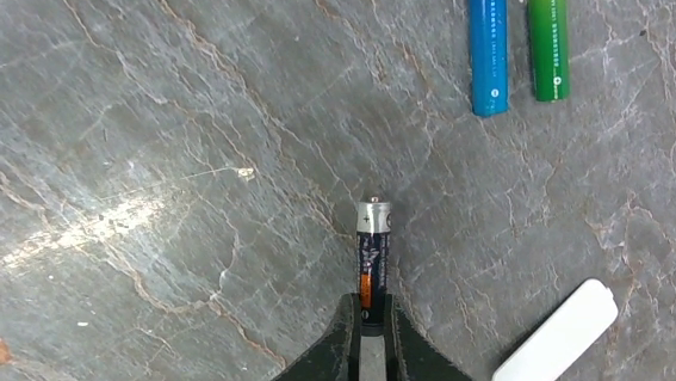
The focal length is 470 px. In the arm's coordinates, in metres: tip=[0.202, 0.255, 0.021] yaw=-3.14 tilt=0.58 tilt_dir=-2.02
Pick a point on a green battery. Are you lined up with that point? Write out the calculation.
Green battery: pixel (546, 28)
Going straight down, the gripper lands at: (372, 305)
Error right in the image ≈ 0.053 m
Error up in the image ≈ 0.082 m
Image right, in the arm's axes = (cos(yaw), sin(yaw)) = (cos(-3.14), sin(-3.14)) = (-1.000, -0.002)
Image up, in the arm's axes = (-sin(yaw), cos(yaw)) = (0.002, -1.000)
Move = error right × image right + error up × image up = 0.053 × (-1.000, -0.002) + 0.082 × (0.002, -1.000) = (-0.053, -0.082) m
Target = tip + move = (0.202, 0.255) + (-0.053, -0.082) = (0.149, 0.173) m
Distance to move = √((-0.053)² + (-0.082)²) = 0.098 m
Lined up (within 0.02 m)? 0.098 ≥ 0.02, so no
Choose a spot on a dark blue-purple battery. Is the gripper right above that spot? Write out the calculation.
Dark blue-purple battery: pixel (372, 259)
Going straight down, the gripper lands at: (372, 305)
Error right in the image ≈ 0.000 m
Error up in the image ≈ 0.016 m
Image right, in the arm's axes = (cos(yaw), sin(yaw)) = (cos(-3.14), sin(-3.14)) = (-1.000, -0.002)
Image up, in the arm's axes = (-sin(yaw), cos(yaw)) = (0.002, -1.000)
Move = error right × image right + error up × image up = 0.000 × (-1.000, -0.002) + 0.016 × (0.002, -1.000) = (0.000, -0.016) m
Target = tip + move = (0.202, 0.255) + (0.000, -0.016) = (0.202, 0.239) m
Distance to move = √(0.000² + (-0.016)²) = 0.016 m
Lined up (within 0.02 m)? 0.016 < 0.02, so yes
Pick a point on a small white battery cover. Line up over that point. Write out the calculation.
Small white battery cover: pixel (554, 336)
Going straight down, the gripper lands at: (372, 305)
Error right in the image ≈ 0.077 m
Error up in the image ≈ -0.029 m
Image right, in the arm's axes = (cos(yaw), sin(yaw)) = (cos(-3.14), sin(-3.14)) = (-1.000, -0.002)
Image up, in the arm's axes = (-sin(yaw), cos(yaw)) = (0.002, -1.000)
Move = error right × image right + error up × image up = 0.077 × (-1.000, -0.002) + (-0.029) × (0.002, -1.000) = (-0.077, 0.029) m
Target = tip + move = (0.202, 0.255) + (-0.077, 0.029) = (0.125, 0.284) m
Distance to move = √((-0.077)² + 0.029²) = 0.082 m
Lined up before the move (within 0.02 m)? 0.082 ≥ 0.02, so no
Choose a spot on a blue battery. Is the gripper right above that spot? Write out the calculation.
Blue battery: pixel (487, 40)
Going straight down, the gripper lands at: (372, 305)
Error right in the image ≈ 0.034 m
Error up in the image ≈ 0.078 m
Image right, in the arm's axes = (cos(yaw), sin(yaw)) = (cos(-3.14), sin(-3.14)) = (-1.000, -0.002)
Image up, in the arm's axes = (-sin(yaw), cos(yaw)) = (0.002, -1.000)
Move = error right × image right + error up × image up = 0.034 × (-1.000, -0.002) + 0.078 × (0.002, -1.000) = (-0.034, -0.078) m
Target = tip + move = (0.202, 0.255) + (-0.034, -0.078) = (0.168, 0.177) m
Distance to move = √((-0.034)² + (-0.078)²) = 0.085 m
Lined up (within 0.02 m)? 0.085 ≥ 0.02, so no
